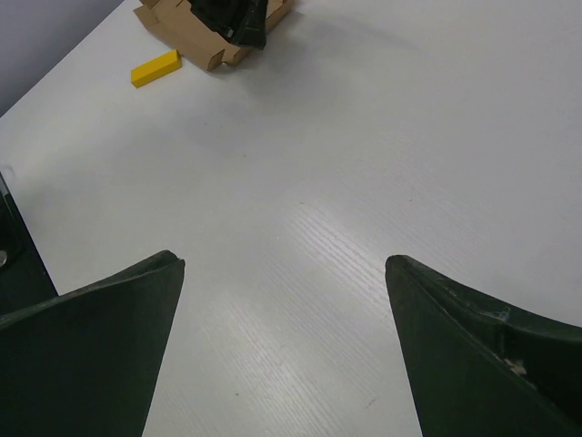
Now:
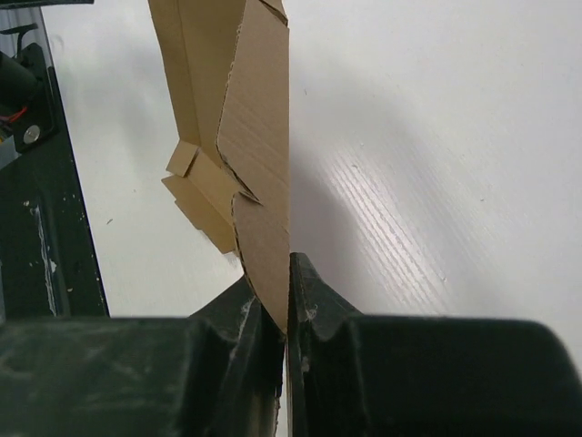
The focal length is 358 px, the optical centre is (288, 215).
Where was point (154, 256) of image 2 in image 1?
hidden
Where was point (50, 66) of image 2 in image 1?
[6, 193]
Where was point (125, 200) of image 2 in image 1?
hidden
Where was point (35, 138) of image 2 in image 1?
[4, 262]
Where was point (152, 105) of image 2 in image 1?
[111, 201]
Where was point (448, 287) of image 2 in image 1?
hidden
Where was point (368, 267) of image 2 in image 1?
[337, 283]
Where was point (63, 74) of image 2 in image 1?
[19, 197]
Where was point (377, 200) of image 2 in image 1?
[328, 225]
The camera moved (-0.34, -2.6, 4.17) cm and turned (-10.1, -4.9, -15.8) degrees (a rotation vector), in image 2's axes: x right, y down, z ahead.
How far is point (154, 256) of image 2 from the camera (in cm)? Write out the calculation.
Same point in image 1: hidden, so can't triangulate
Estimated depth ~ 38.7 cm
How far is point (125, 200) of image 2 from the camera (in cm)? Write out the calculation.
Same point in image 1: hidden, so can't triangulate
Estimated depth ~ 42.4 cm
